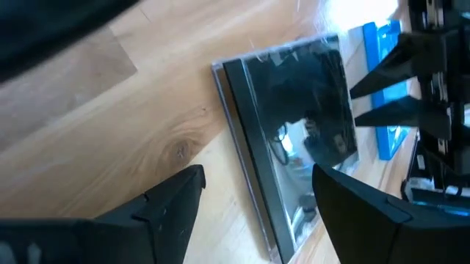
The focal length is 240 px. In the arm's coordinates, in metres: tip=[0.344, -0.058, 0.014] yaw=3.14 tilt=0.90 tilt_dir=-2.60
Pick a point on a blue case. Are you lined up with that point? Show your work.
Blue case: at (380, 34)
Spot straight below the gripper: (223, 172)
Error right in the image ~ 0.249 m
Error up in the image ~ 0.158 m
Image right, in the arm's axes = (cos(yaw), sin(yaw)) = (cos(3.14), sin(3.14)) = (-1.000, 0.002)
Image up, in the arm's axes = (-sin(yaw), cos(yaw)) = (-0.002, -1.000)
Move = error right * image right + error up * image up = 0.249 * (-1.000, 0.002) + 0.158 * (-0.002, -1.000) = (-0.249, -0.158) m
Goal = tip + move = (0.344, -0.058) + (-0.249, -0.158) = (0.095, -0.216) m
Length of the move = sqrt((-0.249)**2 + (-0.158)**2) = 0.295 m
Lined up (within 0.02 m)? 0.295 >= 0.02, so no
